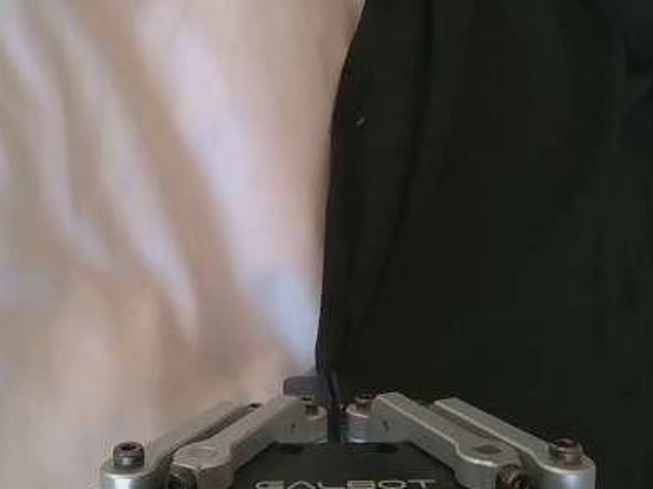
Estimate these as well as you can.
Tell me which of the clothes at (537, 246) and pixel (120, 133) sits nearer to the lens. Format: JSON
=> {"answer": "pixel (120, 133)"}
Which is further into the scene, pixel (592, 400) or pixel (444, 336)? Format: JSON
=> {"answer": "pixel (592, 400)"}
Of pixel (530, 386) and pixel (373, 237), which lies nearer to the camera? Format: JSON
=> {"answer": "pixel (373, 237)"}
